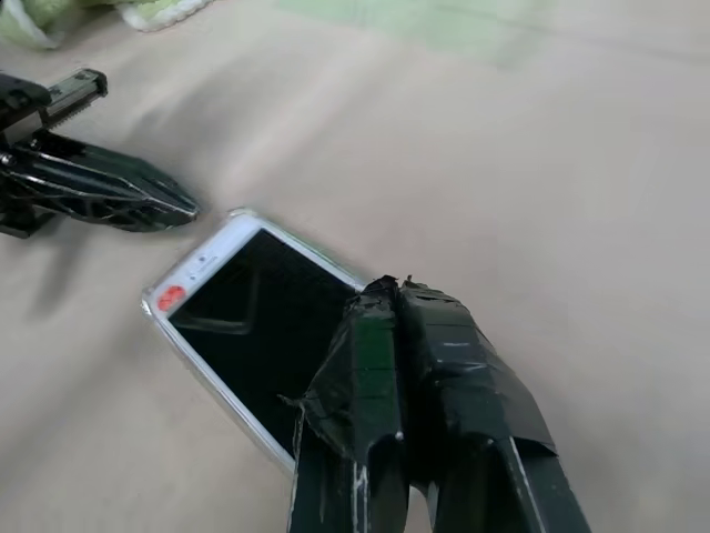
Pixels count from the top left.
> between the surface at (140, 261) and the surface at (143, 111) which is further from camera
The surface at (143, 111).
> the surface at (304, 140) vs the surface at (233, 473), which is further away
The surface at (304, 140).
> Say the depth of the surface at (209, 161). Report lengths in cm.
About 21.0 cm.
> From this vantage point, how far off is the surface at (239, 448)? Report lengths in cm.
About 13.6 cm.
